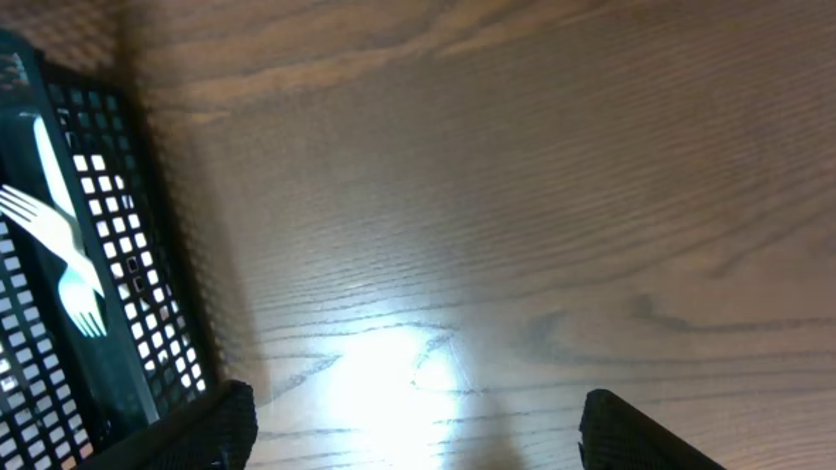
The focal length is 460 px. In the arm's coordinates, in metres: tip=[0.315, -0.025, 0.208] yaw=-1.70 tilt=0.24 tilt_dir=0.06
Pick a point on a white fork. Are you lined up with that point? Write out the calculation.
White fork: pixel (30, 213)
Going straight down, the gripper lands at: (431, 242)
Offset right in the picture ≈ -0.271 m
Offset up in the picture ≈ 0.018 m
Picture right, in the arm's axes = (cos(yaw), sin(yaw)) = (cos(-1.70), sin(-1.70)) = (-0.129, -0.992)
Picture up, in the arm's axes = (-sin(yaw), cos(yaw)) = (0.992, -0.129)
Move = offset right · picture right + offset up · picture up = -0.271 · (-0.129, -0.992) + 0.018 · (0.992, -0.129) = (0.053, 0.267) m
Target = tip + move = (0.315, -0.025) + (0.053, 0.267) = (0.368, 0.242) m
Length of the move = √(0.053² + 0.267²) = 0.272 m
Lined up (within 0.02 m)? 0.272 ≥ 0.02, so no
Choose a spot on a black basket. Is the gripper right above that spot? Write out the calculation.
Black basket: pixel (68, 390)
Going straight down, the gripper lands at: (431, 242)
Offset right in the picture ≈ -0.265 m
Offset up in the picture ≈ -0.111 m
Picture right, in the arm's axes = (cos(yaw), sin(yaw)) = (cos(-1.70), sin(-1.70)) = (-0.129, -0.992)
Picture up, in the arm's axes = (-sin(yaw), cos(yaw)) = (0.992, -0.129)
Move = offset right · picture right + offset up · picture up = -0.265 · (-0.129, -0.992) + (-0.111) · (0.992, -0.129) = (-0.076, 0.277) m
Target = tip + move = (0.315, -0.025) + (-0.076, 0.277) = (0.239, 0.252) m
Length of the move = √((-0.076)² + 0.277²) = 0.287 m
Lined up (within 0.02 m)? 0.287 ≥ 0.02, so no
